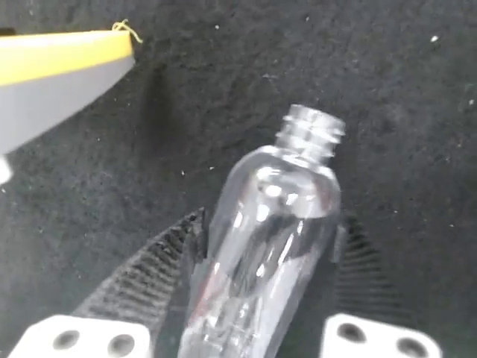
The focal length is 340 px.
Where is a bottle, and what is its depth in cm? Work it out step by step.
Pixel: (273, 223)
Edges: (212, 220), (318, 259)
Apparent span = sqrt((318 - 212)^2 + (259 - 220)^2) = 113 px
True span ≈ 4.3 cm
Depth = focal length * true span / apparent span = 340 * 4.3 / 113 = 12.9 cm
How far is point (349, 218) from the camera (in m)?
0.121
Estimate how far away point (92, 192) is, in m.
0.158
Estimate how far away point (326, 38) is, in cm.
13.0
